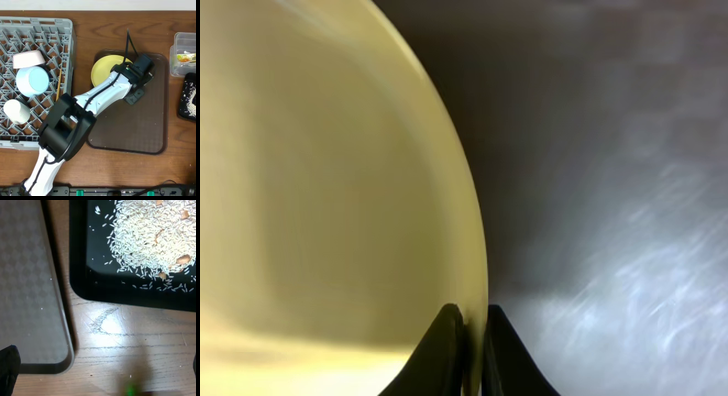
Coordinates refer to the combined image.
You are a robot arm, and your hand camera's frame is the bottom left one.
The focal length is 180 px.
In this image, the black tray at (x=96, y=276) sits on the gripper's left.
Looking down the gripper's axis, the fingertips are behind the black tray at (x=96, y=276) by 6.5 in.
